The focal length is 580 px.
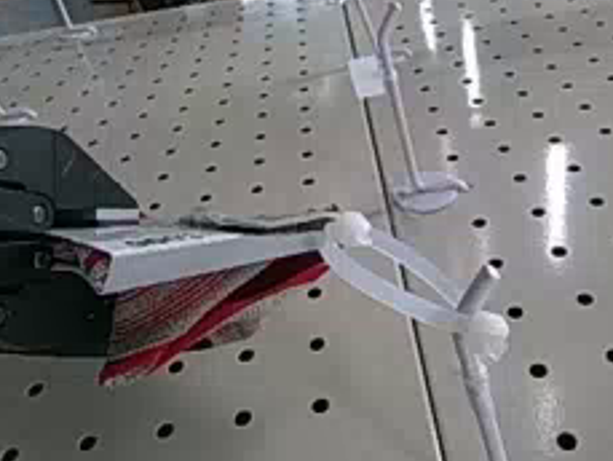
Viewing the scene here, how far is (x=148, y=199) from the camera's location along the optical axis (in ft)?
1.14

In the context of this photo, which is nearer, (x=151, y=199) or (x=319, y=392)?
(x=319, y=392)

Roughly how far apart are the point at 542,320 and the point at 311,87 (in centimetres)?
26.2

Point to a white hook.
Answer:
(491,408)

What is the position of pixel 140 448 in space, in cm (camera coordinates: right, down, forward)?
(-6.0, 7.9, 21.8)

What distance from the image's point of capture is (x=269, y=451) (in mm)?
206

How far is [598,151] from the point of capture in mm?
297

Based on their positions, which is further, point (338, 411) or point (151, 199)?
point (151, 199)

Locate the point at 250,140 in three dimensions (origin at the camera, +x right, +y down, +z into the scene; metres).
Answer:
(-0.035, -0.057, 0.379)

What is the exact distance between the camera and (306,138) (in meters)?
0.37

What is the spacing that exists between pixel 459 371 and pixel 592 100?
0.21m

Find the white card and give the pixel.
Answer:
[196,247]

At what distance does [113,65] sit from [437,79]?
289 mm

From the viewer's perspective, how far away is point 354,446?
20.1cm

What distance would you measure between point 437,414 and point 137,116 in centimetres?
32.2

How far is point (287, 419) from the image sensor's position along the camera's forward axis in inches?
8.45

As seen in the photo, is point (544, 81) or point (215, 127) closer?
point (544, 81)

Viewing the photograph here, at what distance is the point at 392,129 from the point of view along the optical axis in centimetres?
35.9

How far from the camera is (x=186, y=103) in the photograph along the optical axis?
1.447 feet
